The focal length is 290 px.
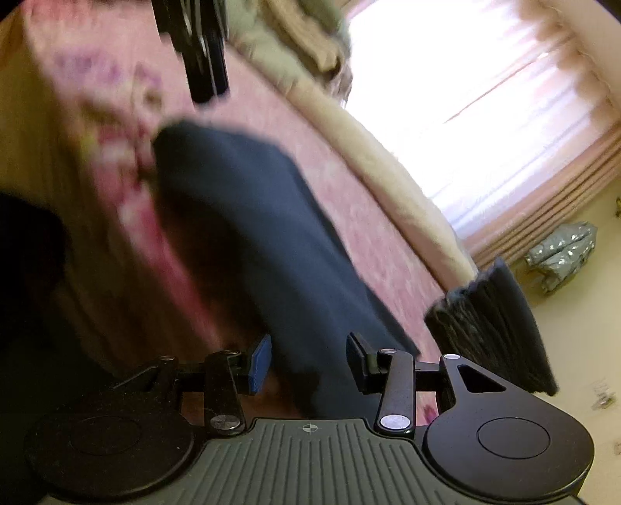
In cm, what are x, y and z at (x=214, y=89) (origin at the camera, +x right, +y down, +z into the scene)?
(-6.7, -13.3, 17.9)

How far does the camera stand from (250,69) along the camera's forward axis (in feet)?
2.323

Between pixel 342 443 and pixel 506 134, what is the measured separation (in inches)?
81.79

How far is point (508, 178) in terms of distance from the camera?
4.999 feet

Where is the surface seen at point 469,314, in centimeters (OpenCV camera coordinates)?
(32.5, 9.1, 50.1)

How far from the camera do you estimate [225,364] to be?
0.280 ft

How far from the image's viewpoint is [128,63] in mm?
296

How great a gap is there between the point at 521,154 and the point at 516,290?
159.1 cm

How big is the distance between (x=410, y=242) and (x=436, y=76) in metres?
1.390

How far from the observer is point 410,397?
0.068 meters

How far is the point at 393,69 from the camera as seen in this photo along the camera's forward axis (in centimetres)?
146.8

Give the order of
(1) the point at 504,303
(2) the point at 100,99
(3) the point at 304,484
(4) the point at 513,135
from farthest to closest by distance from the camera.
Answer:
(4) the point at 513,135 → (1) the point at 504,303 → (2) the point at 100,99 → (3) the point at 304,484

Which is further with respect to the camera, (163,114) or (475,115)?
(475,115)

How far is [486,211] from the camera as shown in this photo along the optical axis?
66.76 inches

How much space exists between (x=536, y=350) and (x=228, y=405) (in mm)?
653

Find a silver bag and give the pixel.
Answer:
(563, 253)

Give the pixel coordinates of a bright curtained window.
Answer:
(485, 97)

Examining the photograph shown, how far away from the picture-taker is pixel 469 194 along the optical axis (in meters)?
1.698

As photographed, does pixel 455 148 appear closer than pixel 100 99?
No
